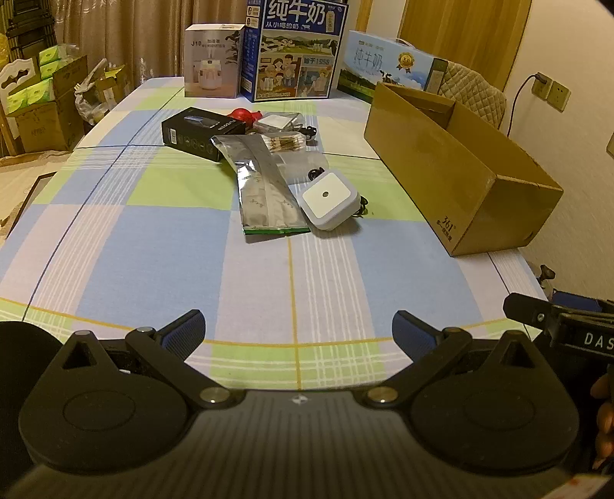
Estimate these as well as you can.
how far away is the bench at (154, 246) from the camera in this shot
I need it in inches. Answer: about 12 in
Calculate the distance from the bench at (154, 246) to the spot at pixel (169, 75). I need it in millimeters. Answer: about 1552 mm
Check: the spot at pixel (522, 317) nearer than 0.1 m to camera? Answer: no
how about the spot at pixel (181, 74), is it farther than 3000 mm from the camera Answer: no
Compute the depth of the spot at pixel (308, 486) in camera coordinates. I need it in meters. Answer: about 0.04 m
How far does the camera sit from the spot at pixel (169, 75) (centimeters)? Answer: about 134 cm
